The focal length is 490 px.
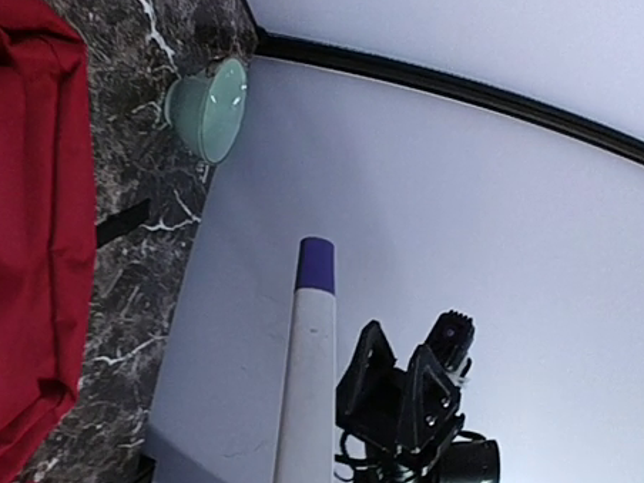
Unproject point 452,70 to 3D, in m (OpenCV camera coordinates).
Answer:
(0.207, -0.269, 0.722)

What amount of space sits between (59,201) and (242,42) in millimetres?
453

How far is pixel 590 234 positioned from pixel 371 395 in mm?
527

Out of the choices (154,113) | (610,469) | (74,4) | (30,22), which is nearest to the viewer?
(30,22)

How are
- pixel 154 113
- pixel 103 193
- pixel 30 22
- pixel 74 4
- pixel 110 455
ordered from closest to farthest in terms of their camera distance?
pixel 30 22
pixel 74 4
pixel 103 193
pixel 154 113
pixel 110 455

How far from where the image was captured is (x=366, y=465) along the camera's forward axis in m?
0.397

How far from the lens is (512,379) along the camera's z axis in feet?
2.281

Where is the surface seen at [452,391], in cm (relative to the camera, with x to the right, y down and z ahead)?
(10.3, 11.4, 35.9)

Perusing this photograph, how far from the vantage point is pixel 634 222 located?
2.296 ft

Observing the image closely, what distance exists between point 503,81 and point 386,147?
0.216m

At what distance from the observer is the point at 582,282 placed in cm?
69.9

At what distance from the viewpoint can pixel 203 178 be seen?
65.2 centimetres

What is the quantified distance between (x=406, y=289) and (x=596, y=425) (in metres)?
0.393

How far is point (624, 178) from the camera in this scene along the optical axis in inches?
27.95

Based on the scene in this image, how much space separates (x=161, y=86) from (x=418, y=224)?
42.9 cm

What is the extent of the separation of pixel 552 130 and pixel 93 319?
71.7 centimetres

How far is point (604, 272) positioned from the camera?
69.7 cm

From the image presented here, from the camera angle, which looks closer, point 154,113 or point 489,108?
point 154,113

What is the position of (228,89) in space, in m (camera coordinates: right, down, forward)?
(-0.103, -0.173, 0.527)

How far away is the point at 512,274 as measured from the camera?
0.713 metres

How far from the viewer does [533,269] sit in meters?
0.710

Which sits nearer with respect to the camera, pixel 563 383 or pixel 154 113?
pixel 154 113

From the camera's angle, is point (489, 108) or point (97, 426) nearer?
point (97, 426)
